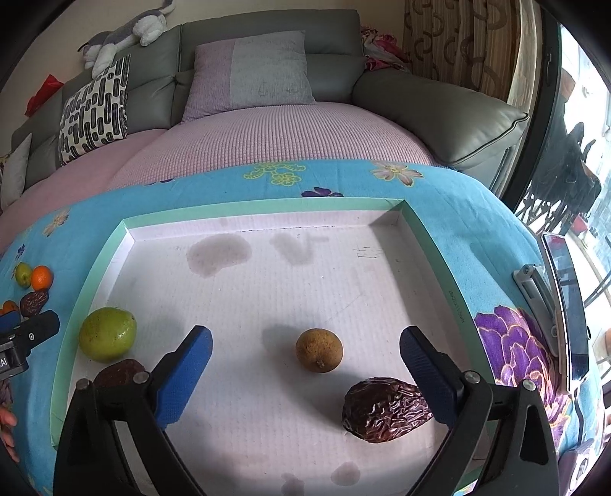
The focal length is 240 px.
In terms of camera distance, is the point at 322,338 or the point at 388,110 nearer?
the point at 322,338

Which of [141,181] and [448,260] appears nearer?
[448,260]

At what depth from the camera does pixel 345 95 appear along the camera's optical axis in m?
0.698

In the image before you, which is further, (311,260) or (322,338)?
(311,260)

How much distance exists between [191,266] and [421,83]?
70.6 centimetres

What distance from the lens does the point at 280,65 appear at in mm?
511

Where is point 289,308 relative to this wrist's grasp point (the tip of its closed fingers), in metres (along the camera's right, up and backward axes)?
(-0.011, 0.005, -0.031)

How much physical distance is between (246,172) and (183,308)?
20.9cm

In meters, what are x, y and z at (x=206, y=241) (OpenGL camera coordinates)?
(-0.090, 0.020, -0.203)

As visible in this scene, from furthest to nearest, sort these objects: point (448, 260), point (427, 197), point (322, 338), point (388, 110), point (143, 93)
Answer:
point (143, 93)
point (388, 110)
point (427, 197)
point (448, 260)
point (322, 338)

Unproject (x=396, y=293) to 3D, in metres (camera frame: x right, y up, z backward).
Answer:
(0.071, -0.024, -0.168)

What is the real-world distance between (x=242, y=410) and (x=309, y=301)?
8.7cm

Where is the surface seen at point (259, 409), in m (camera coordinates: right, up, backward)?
(-0.025, -0.085, -0.114)

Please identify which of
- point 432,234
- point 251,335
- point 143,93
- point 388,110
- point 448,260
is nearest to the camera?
point 251,335

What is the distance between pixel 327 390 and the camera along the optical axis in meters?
0.122

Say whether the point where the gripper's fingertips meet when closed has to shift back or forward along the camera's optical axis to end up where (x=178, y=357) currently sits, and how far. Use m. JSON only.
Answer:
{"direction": "back", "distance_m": 0.050}

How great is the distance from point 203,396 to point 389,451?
0.115m

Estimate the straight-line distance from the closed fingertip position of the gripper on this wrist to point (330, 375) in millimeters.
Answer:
35

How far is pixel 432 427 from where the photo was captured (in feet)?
0.330

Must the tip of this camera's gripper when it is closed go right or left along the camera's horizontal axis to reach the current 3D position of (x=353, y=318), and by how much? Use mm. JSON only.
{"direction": "right", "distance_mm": 33}

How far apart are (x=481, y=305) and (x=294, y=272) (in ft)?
0.530

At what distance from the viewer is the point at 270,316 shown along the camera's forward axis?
155mm

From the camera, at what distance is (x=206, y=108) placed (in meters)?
0.531

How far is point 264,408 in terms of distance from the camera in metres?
0.115

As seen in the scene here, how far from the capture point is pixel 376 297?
0.166 metres

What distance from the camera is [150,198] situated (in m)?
0.263

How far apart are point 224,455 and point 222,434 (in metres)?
0.013
